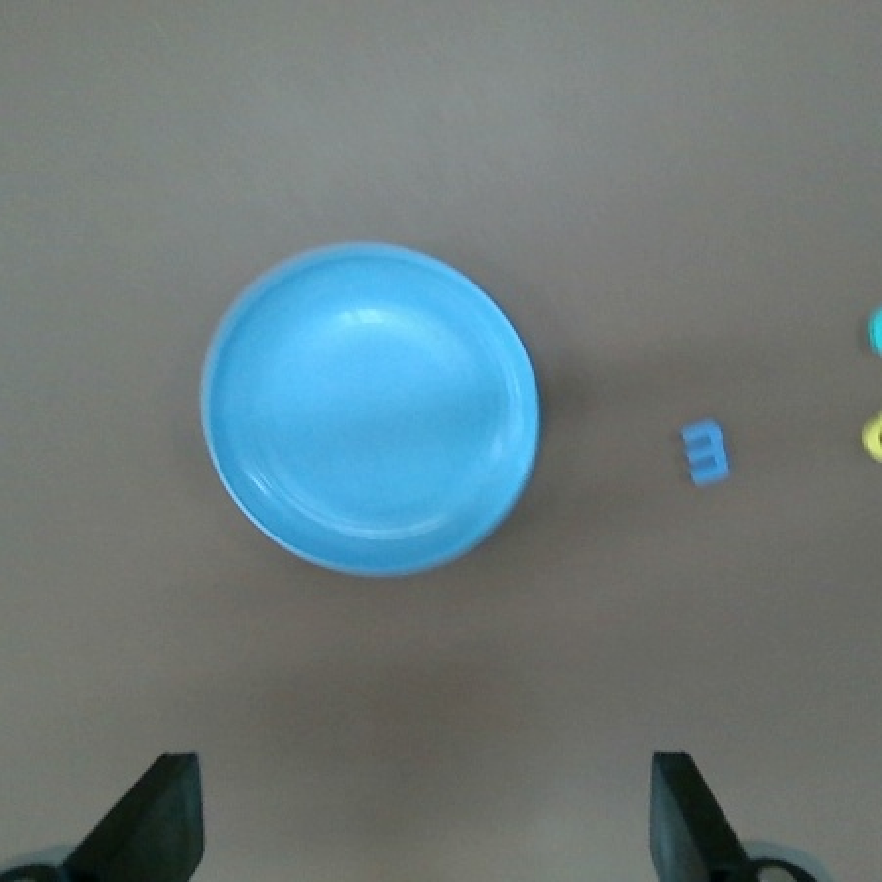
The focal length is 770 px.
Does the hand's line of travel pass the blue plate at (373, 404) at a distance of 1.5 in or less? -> No
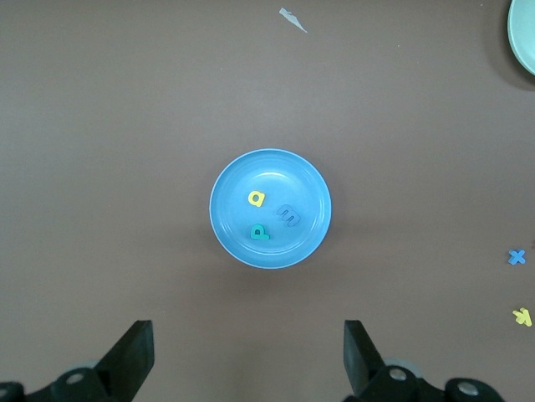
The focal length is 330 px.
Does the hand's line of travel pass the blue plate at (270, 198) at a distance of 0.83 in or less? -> No
